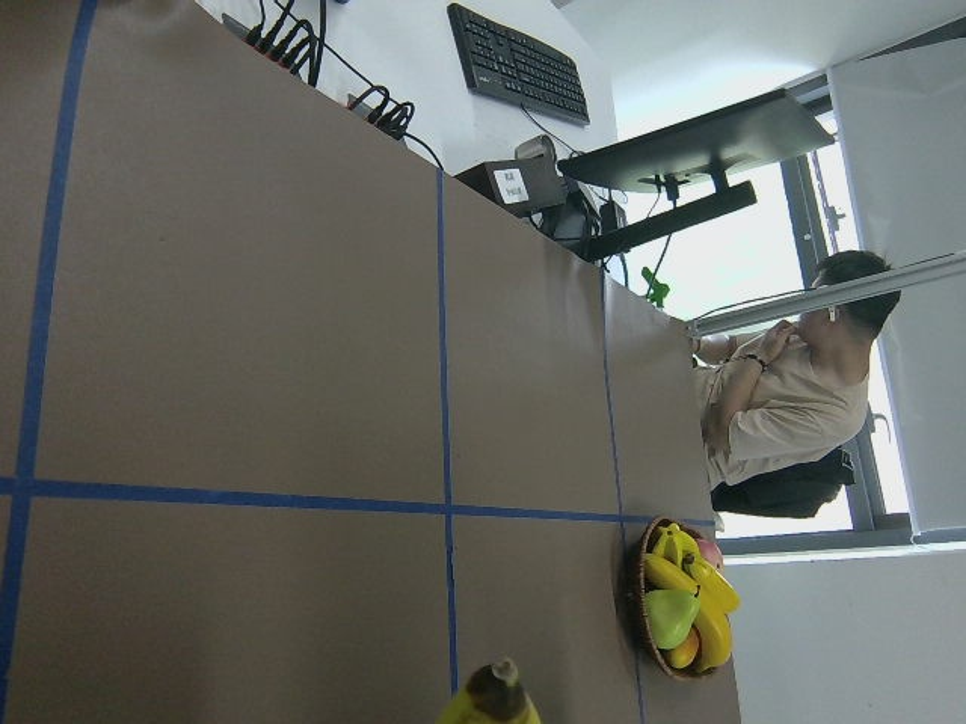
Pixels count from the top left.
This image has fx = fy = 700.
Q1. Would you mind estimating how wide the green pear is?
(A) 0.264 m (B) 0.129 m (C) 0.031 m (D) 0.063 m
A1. (D) 0.063 m

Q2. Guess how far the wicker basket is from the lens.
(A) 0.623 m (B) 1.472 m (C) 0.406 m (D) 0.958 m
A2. (D) 0.958 m

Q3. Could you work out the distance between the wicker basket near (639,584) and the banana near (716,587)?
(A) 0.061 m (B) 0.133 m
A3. (B) 0.133 m

